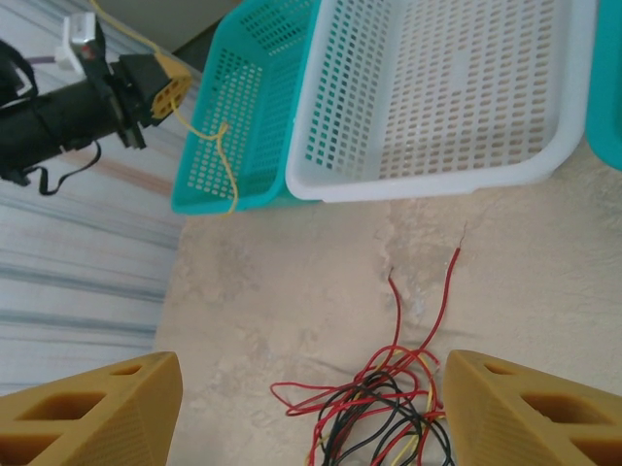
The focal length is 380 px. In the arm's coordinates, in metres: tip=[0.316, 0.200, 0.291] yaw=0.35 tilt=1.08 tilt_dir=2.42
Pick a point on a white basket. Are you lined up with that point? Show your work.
White basket: at (432, 97)
Where the gripper would land if it went straight down: (565, 389)
Gap right in the picture ≈ -0.055 m
Gap up in the picture ≈ 0.301 m
Picture right, in the arm's axes = (cos(yaw), sin(yaw)) = (cos(0.35), sin(0.35)) = (0.939, 0.343)
Picture up, in the arm's axes = (-sin(yaw), cos(yaw)) = (-0.343, 0.939)
Move = gap right × picture right + gap up × picture up = -0.055 × (0.939, 0.343) + 0.301 × (-0.343, 0.939) = (-0.155, 0.264) m
Goal = tip + move = (0.316, 0.200) + (-0.155, 0.264) = (0.161, 0.464) m
Distance to move = √((-0.155)² + 0.264²) = 0.306 m
Lined up (within 0.02 m)? 0.306 ≥ 0.02, so no
